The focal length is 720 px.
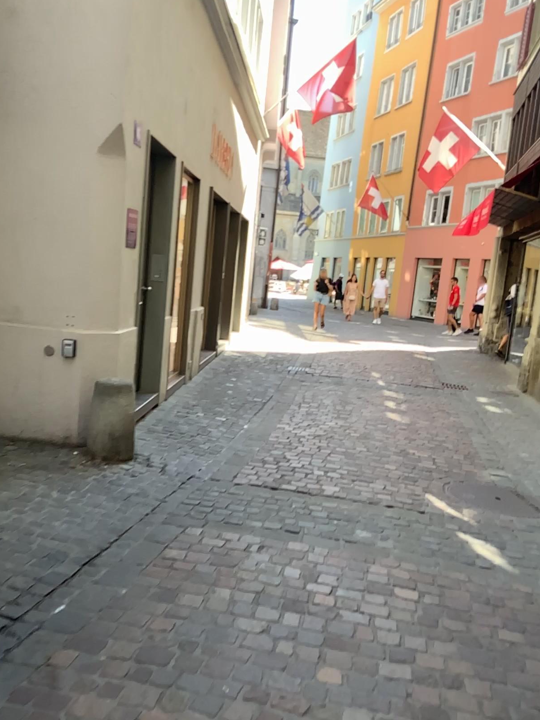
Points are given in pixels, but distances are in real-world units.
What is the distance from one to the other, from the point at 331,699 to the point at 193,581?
968 millimetres

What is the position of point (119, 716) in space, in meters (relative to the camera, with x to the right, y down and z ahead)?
(-0.46, 1.08, 2.16)

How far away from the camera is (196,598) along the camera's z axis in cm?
299

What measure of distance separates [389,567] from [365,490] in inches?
49.0

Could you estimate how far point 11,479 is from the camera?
4204mm

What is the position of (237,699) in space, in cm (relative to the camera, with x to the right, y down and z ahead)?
(-11, 110, 231)

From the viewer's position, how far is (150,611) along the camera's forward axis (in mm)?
2832

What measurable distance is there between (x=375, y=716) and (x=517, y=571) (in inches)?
66.7

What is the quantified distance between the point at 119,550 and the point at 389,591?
4.20 ft

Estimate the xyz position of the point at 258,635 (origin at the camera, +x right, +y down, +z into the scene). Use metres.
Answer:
(-0.05, 1.06, 2.73)

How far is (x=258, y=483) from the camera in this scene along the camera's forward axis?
4743mm

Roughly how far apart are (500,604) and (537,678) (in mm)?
620

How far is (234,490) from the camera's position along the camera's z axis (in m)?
4.56

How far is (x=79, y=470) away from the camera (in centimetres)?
459

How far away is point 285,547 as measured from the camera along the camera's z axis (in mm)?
3674

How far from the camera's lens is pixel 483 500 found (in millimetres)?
4836

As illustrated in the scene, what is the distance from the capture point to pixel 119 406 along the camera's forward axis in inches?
190
